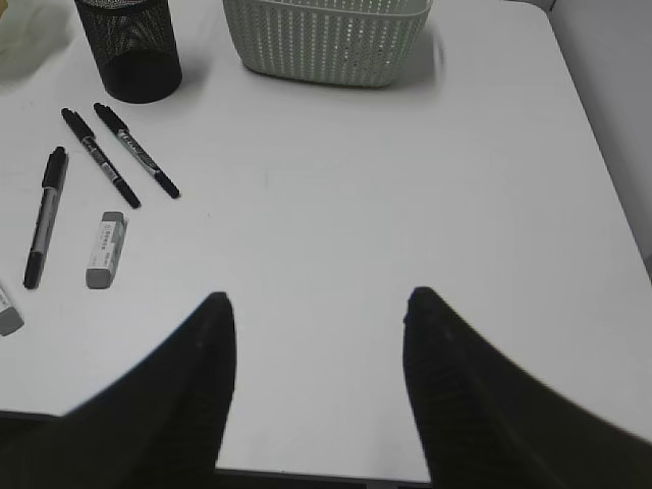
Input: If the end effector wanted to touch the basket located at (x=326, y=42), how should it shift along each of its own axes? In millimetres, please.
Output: 11 millimetres right; 36 millimetres up; 392 millimetres forward
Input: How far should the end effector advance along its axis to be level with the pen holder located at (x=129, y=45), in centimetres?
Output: 36.6 centimetres
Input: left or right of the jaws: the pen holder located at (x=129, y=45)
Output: Left
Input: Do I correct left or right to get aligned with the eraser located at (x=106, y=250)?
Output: Left
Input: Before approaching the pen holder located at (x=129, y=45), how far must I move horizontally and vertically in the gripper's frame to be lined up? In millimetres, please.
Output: 160 millimetres left; 35 millimetres up
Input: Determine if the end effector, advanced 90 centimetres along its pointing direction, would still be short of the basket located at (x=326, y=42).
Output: No
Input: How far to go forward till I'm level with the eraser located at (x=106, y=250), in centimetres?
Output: 23.1 centimetres
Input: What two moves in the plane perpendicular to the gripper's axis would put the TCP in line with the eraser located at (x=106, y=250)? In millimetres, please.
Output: 154 millimetres left; 94 millimetres down
